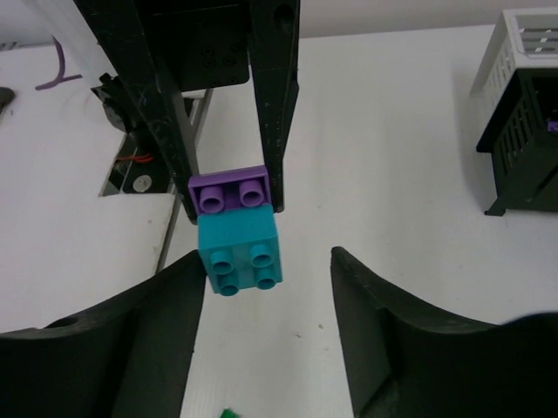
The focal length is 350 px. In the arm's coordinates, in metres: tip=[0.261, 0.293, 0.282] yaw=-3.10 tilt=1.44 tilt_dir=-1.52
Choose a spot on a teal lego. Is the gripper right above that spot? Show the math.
Teal lego: pixel (237, 239)
Going straight down, the gripper lands at: (268, 255)
Offset right in the picture ≈ -0.009 m
Offset up in the picture ≈ -0.001 m
Picture right, in the arm's axes = (cos(yaw), sin(yaw)) = (cos(-3.10), sin(-3.10)) = (-0.999, -0.042)
Picture up, in the arm's axes = (-sin(yaw), cos(yaw)) = (0.042, -0.999)
Move = offset right * picture right + offset up * picture up = -0.009 * (-0.999, -0.042) + (-0.001) * (0.042, -0.999) = (0.009, 0.001) m
Goal = tip + move = (0.261, 0.293) + (0.009, 0.001) = (0.270, 0.294) m
Distance to move = sqrt(0.009^2 + 0.001^2) = 0.009 m
Lined up (within 0.02 m)? 0.009 < 0.02, so yes
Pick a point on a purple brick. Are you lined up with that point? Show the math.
Purple brick: pixel (242, 187)
Going straight down, the gripper lands at: (268, 255)
Offset right in the picture ≈ -0.007 m
Offset up in the picture ≈ 0.019 m
Picture right, in the arm's axes = (cos(yaw), sin(yaw)) = (cos(-3.10), sin(-3.10)) = (-0.999, -0.042)
Picture up, in the arm's axes = (-sin(yaw), cos(yaw)) = (0.042, -0.999)
Move = offset right * picture right + offset up * picture up = -0.007 * (-0.999, -0.042) + 0.019 * (0.042, -0.999) = (0.008, -0.019) m
Goal = tip + move = (0.261, 0.293) + (0.008, -0.019) = (0.269, 0.274) m
Distance to move = sqrt(0.008^2 + (-0.019)^2) = 0.021 m
Lined up (within 0.02 m)? 0.021 >= 0.02, so no
